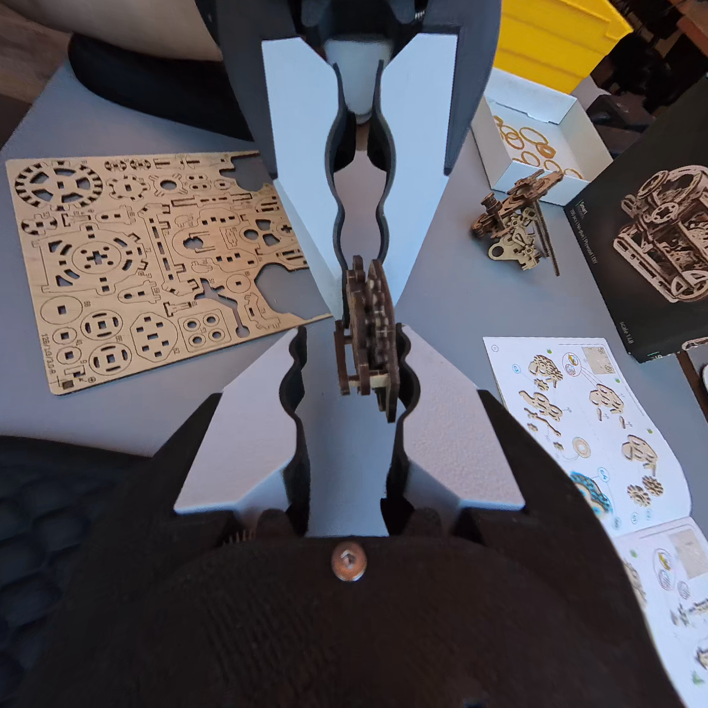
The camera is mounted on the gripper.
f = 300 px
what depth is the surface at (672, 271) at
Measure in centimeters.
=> 25.2 centimeters
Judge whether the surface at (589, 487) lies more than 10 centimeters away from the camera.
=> yes
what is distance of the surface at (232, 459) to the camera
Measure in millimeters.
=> 72 millimeters
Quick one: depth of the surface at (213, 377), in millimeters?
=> 174 millimeters
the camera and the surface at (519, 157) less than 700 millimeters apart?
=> yes
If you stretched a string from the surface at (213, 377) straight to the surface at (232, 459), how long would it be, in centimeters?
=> 11.6 centimeters
